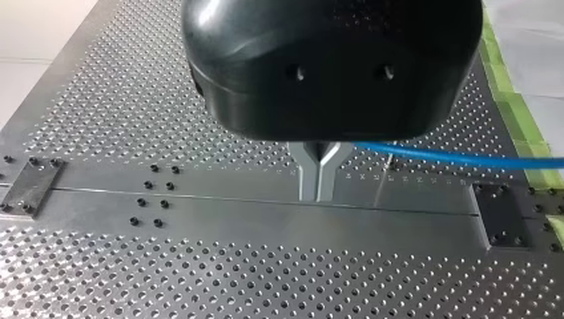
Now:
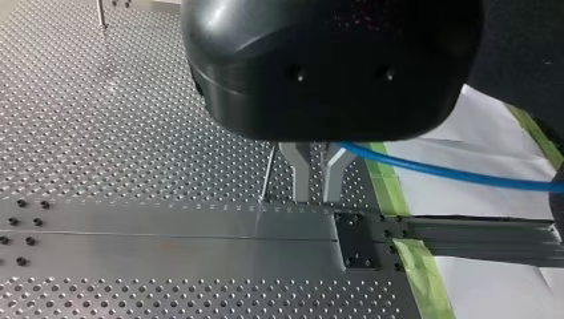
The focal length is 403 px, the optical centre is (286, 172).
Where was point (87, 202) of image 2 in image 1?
[213, 168]
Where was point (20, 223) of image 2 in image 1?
[154, 187]
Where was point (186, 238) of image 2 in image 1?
[311, 206]
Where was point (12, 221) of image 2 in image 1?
[147, 184]
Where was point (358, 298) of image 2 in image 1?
[508, 280]
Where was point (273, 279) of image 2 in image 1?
[407, 254]
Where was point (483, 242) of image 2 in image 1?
out of view
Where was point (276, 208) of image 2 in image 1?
[403, 177]
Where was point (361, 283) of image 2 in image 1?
[510, 264]
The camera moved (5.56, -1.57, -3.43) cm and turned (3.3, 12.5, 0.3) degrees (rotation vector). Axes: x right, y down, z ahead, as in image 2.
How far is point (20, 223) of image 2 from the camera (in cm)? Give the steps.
Same point in image 1: (154, 187)
Lens distortion: small
Without the rotation = (154, 187) rotated by (-3.3, -12.5, -0.3) degrees = (47, 214)
Disparity in x = 47 - 20 = 27 px
Pixels from centre = 47 - 286 = -239 px
Depth = (focal length * move right - pixels from centre * move ahead) / disparity = (403 * 5.56 - (-239) * (-3.43)) / 27 = (2240.68 - 819.77) / 27 = 1420.91 / 27 = 52.6 cm
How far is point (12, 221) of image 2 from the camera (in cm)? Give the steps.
Same point in image 1: (147, 184)
Lens distortion: small
Without the rotation = (147, 184) rotated by (-3.3, -12.5, -0.3) degrees = (38, 211)
Disparity in x = 38 - 12 = 26 px
Pixels from centre = 38 - 286 = -248 px
Depth = (focal length * move right - pixels from centre * move ahead) / disparity = (403 * 5.56 - (-248) * (-3.43)) / 26 = (2240.68 - 850.64) / 26 = 1390.04 / 26 = 53.5 cm
